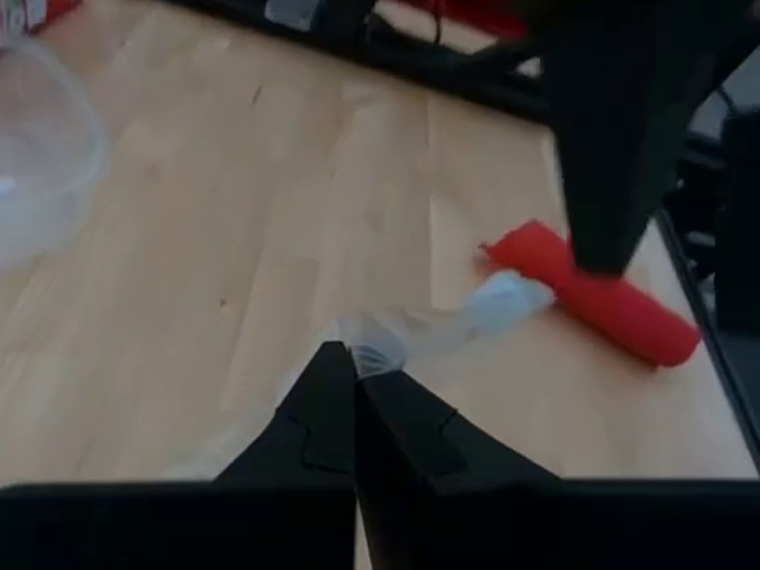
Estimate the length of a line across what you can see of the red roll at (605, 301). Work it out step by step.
True size ≈ 15.4 cm
Edges: (506, 235), (688, 357)
Apparent size = √((688 - 506)² + (357 - 235)²) = 219 px
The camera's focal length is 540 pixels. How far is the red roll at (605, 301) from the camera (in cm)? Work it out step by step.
Depth = focal length × true size / apparent size = 540 × 15.4 / 219 = 38.0 cm
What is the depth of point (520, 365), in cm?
37.8
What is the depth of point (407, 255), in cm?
41.6
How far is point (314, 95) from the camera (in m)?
0.520
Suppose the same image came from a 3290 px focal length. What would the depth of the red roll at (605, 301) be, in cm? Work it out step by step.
Depth = focal length × true size / apparent size = 3290 × 15.4 / 219 = 231.4 cm
